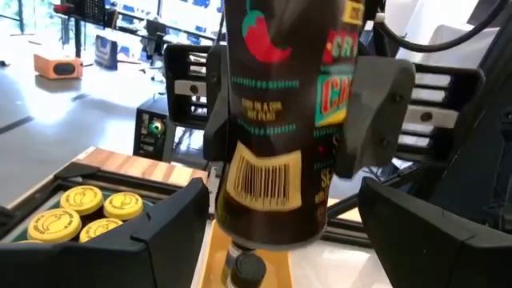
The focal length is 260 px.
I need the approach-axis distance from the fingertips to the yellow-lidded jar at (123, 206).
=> 21.3 cm
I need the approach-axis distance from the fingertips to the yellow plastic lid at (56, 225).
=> 15.4 cm
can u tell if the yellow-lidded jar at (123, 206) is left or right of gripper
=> left
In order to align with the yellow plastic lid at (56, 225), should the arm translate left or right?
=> left
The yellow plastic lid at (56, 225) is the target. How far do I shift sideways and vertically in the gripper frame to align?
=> left 24.8 cm, then down 13.5 cm
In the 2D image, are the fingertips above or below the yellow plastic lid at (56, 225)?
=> above
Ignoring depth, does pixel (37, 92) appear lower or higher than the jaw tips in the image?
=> higher
